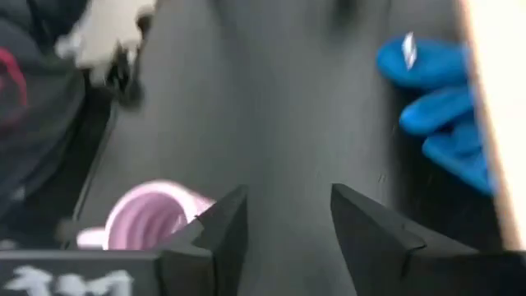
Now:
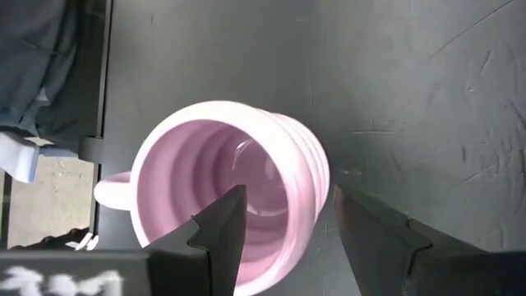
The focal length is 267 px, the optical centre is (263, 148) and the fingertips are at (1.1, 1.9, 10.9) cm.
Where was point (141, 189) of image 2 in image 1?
[112, 231]
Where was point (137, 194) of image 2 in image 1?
[110, 233]
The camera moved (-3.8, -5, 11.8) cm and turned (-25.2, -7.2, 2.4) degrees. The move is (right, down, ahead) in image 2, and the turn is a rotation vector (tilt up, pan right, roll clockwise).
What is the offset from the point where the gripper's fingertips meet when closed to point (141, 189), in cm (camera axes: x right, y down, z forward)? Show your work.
Same point in image 1: (112, 231)
Lens distortion: small
Without the rotation = (112, 231) rotated by (25.2, 7.2, -2.4) degrees = (159, 114)
Shift in y = 114 - 189 = -75 px
Pixels from centre = 114 - 148 = -34 px
Depth = (focal length · move down - pixels from centre · move ahead) / shift = (267 · (-5) - (-34) · 11.8) / (-75) = (-1335 - (-401.2)) / (-75) = -933.8 / (-75) = 12.5 cm
Right of the camera = (x - centre x) · depth / focal length = (141 - 263) · 12.5 / 267 = -5.7 cm
Down from the camera = (y - centre y) · depth / focal length = (189 - 148) · 12.5 / 267 = 1.9 cm
From the fingertips = (right, down, depth) - fingertips = (-5.7, 1.9, 12.5) - (1.1, 1.9, 10.9) = (-6.8, 0.0, 1.6) cm
Between the fingers? no
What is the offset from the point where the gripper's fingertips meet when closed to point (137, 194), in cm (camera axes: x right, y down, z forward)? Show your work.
Same point in image 1: (110, 233)
Lens distortion: small
Without the rotation = (110, 233) rotated by (25.2, 7.2, -2.4) degrees = (158, 116)
Shift in y = 116 - 194 = -78 px
Pixels from centre = 116 - 148 = -32 px
Depth = (focal length · move down - pixels from centre · move ahead) / shift = (267 · (-5) - (-32) · 11.8) / (-78) = (-1335 - (-377.6)) / (-78) = -957.4 / (-78) = 12.3 cm
Right of the camera = (x - centre x) · depth / focal length = (137 - 263) · 12.3 / 267 = -5.8 cm
Down from the camera = (y - centre y) · depth / focal length = (194 - 148) · 12.3 / 267 = 2.1 cm
From the fingertips = (right, down, depth) - fingertips = (-5.8, 2.1, 12.3) - (1.1, 1.9, 10.9) = (-6.9, 0.2, 1.4) cm
Between the fingers? no
